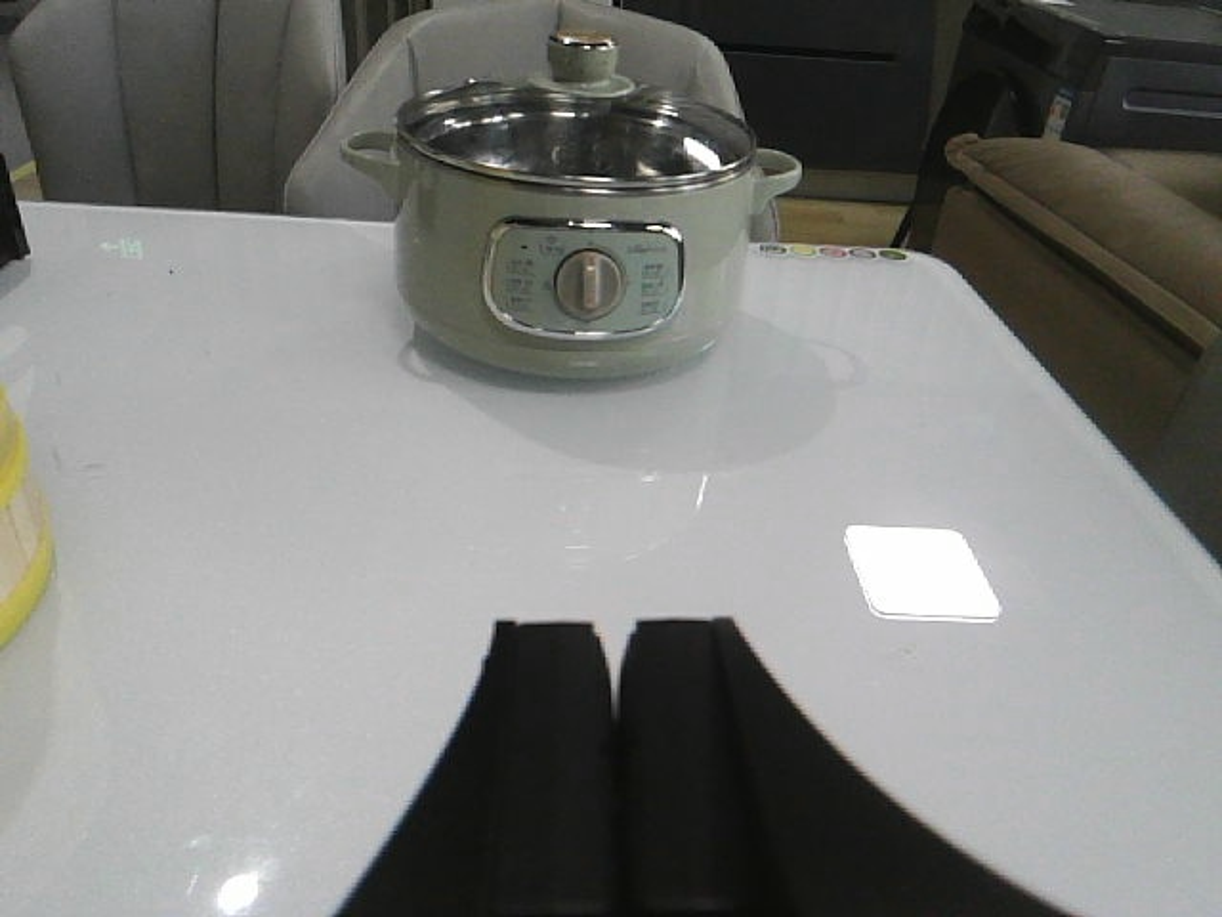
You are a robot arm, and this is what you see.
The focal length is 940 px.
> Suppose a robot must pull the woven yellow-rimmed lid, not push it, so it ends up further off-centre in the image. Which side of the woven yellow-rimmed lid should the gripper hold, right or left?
left
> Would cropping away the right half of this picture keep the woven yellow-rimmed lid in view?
yes
